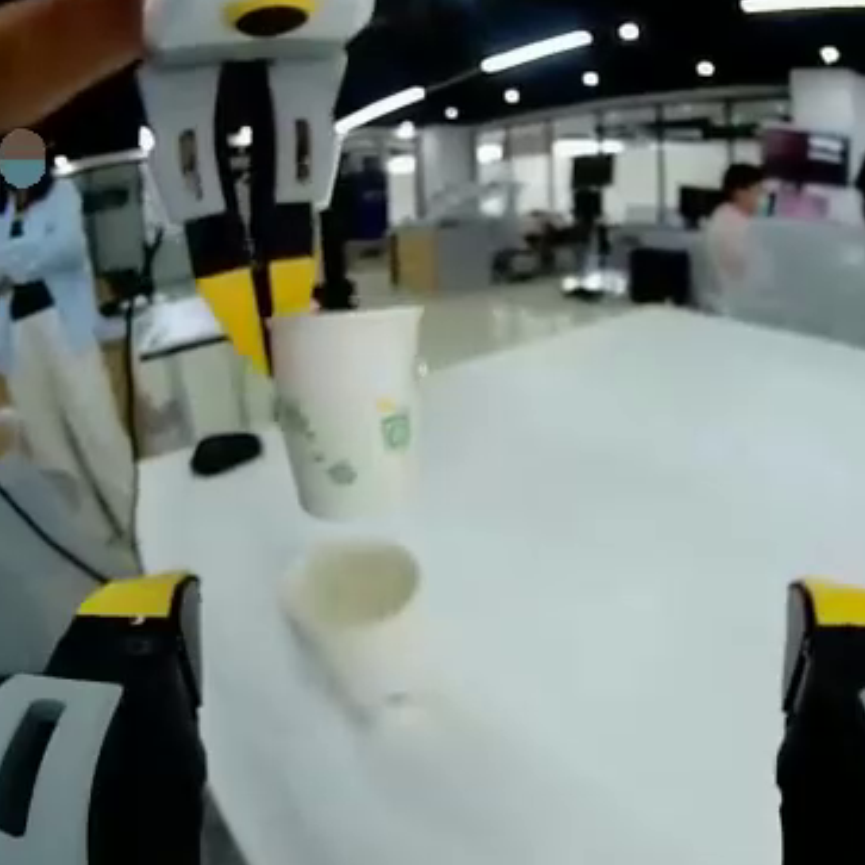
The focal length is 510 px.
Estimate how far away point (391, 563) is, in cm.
24.1
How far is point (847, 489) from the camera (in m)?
0.42
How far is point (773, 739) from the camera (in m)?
0.20
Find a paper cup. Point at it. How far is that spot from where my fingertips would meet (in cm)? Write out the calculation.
Where the fingertips would meet: at (528, 569), depth: about 12.8 cm
Paper cup: at (344, 365), depth: about 18.0 cm
Ahead = object depth - fingertip depth = 18.0 - 12.8 = 5.2 cm
Right of the fingertips: about -6.4 cm
Down from the fingertips: about -5.4 cm
Straight-line distance = sqrt(ahead^2 + right^2 + down^2) = sqrt(5.2^2 + (-6.4)^2 + (-5.4)^2) = 9.9 cm
